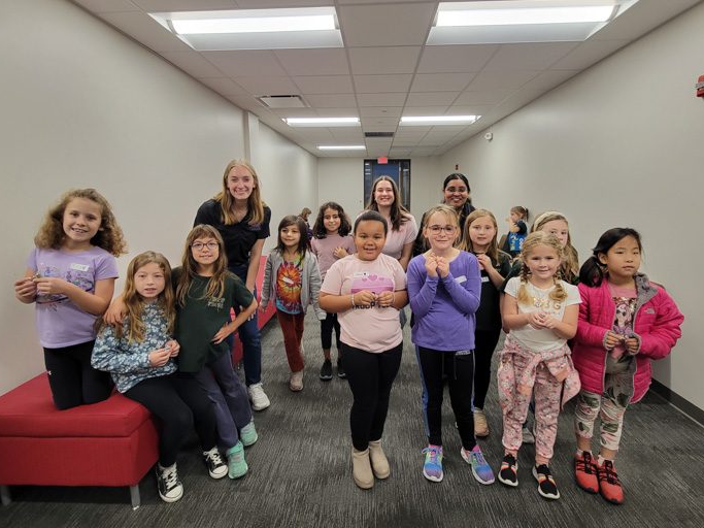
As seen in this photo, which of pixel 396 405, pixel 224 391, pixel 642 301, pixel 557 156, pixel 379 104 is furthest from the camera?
pixel 379 104

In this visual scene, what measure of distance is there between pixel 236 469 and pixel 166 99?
10.8 feet

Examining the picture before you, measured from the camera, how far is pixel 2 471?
5.59 ft

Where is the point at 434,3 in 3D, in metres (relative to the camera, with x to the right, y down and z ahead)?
(0.56, -1.77, 2.44)

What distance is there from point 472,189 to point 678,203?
224 inches

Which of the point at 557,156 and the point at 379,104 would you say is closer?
the point at 557,156

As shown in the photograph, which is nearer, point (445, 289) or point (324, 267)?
point (445, 289)

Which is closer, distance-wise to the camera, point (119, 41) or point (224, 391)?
point (224, 391)

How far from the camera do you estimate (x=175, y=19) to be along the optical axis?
2743 millimetres

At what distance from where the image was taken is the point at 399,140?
8.27 meters

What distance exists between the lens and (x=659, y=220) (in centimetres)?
273

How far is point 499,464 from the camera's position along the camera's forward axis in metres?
2.02

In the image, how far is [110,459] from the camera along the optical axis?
1678mm

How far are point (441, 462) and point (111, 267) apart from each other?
2.03 meters

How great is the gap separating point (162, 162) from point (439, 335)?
10.0ft

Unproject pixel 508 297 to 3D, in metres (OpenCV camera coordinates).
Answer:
(0.80, 0.17, 1.83)

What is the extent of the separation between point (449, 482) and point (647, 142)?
9.67ft

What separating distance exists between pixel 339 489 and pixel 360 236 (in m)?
1.31

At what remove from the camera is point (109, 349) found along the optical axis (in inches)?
67.3

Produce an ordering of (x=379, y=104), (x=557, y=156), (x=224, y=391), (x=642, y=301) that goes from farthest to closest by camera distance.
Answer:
(x=379, y=104) > (x=557, y=156) > (x=224, y=391) > (x=642, y=301)

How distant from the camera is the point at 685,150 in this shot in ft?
8.20

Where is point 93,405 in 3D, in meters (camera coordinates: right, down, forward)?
(-1.25, 0.69, 1.75)

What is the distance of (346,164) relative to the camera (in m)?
11.6
